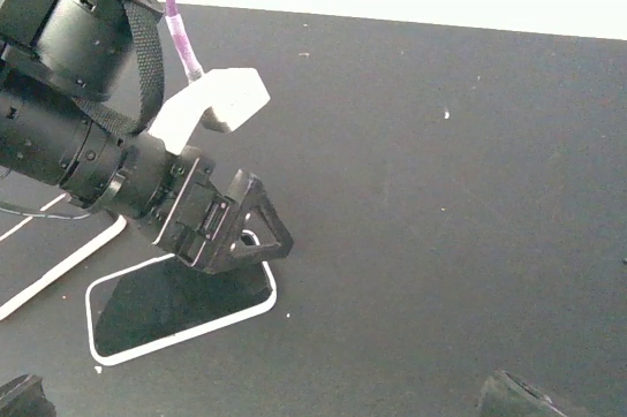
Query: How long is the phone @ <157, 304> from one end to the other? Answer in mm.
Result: about 157 millimeters
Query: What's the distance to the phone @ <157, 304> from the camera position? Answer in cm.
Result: about 37 centimeters
